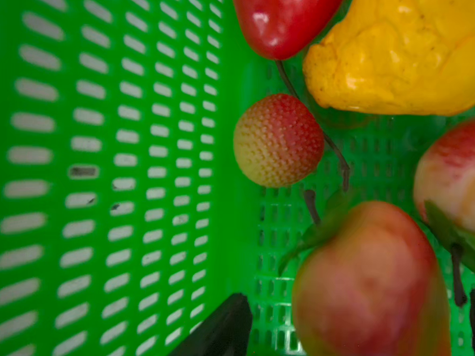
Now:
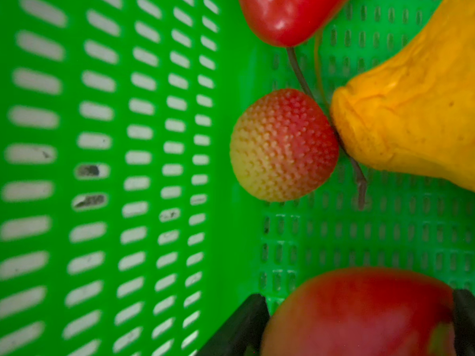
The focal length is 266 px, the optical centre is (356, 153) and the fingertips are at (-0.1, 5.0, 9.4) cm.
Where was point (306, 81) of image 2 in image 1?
[294, 89]
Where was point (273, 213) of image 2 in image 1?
[268, 202]
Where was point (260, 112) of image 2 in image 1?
[258, 111]
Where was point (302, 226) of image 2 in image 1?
[293, 214]
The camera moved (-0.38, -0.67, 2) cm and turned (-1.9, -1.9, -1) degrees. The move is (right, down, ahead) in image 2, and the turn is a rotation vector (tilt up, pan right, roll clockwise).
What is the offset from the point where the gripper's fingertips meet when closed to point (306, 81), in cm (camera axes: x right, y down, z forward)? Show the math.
Same point in image 1: (294, 89)
Lens distortion: small
Corrected for the turn = (294, 89) rotated by (1.9, 1.9, 1) degrees = (304, 79)
Disparity in x = 304 - 306 = -2 px, too small to triangulate
Depth ≈ 12.2 cm
Right of the camera ≈ -2.3 cm
Down from the camera ≈ -3.1 cm
Offset = (right, down, depth) - fingertips = (-2.3, -3.1, 12.2) - (-0.1, 5.0, 9.4) = (-2.2, -8.1, 2.8) cm
If I closed now, would that point be between the fingertips? no
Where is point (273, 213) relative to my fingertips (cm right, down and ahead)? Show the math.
Same point in image 1: (268, 202)
Lens distortion: small
Corrected for the turn = (268, 202) rotated by (1.9, 1.9, 1) degrees = (277, 191)
Disparity in y = 191 - 213 = -22 px
Pixels from centre = 191 - 153 = 38 px
Depth = (focal length · move down - pixels from centre · move ahead) / disparity = (266 · (-0.67) - 38 · 2) / (-22) = (-178.22 - 76) / (-22) = -254.22 / (-22) = 11.6 cm
Right of the camera ≈ -3.6 cm
Down from the camera ≈ 2.4 cm
Offset = (right, down, depth) - fingertips = (-3.6, 2.4, 11.6) - (-0.1, 5.0, 9.4) = (-3.5, -2.6, 2.2) cm
If I closed now, would that point be between the fingertips? no
